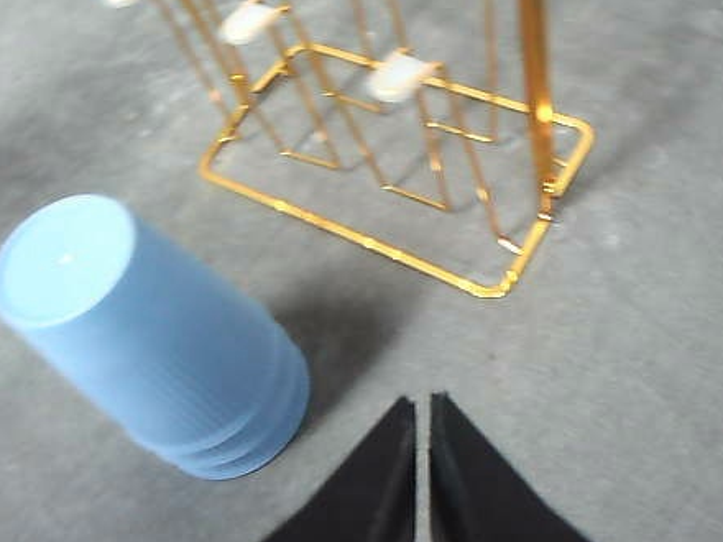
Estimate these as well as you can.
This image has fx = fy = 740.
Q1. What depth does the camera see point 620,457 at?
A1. Around 33.3 cm.

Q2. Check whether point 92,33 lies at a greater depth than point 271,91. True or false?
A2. True.

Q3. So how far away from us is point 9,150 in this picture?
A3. Around 55.7 cm.

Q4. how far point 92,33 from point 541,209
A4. Around 40.7 cm.

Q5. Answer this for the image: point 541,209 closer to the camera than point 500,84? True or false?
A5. True.

